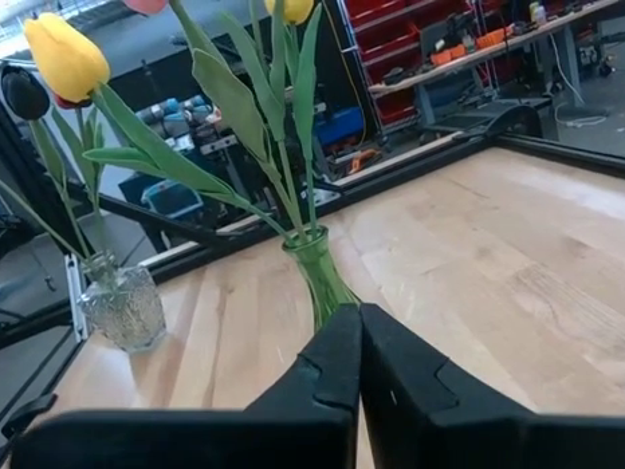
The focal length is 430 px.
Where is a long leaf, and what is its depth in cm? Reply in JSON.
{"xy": [232, 98], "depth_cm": 26.0}
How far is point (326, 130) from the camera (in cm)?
366.6
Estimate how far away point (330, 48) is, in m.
3.961
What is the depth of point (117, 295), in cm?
50.4
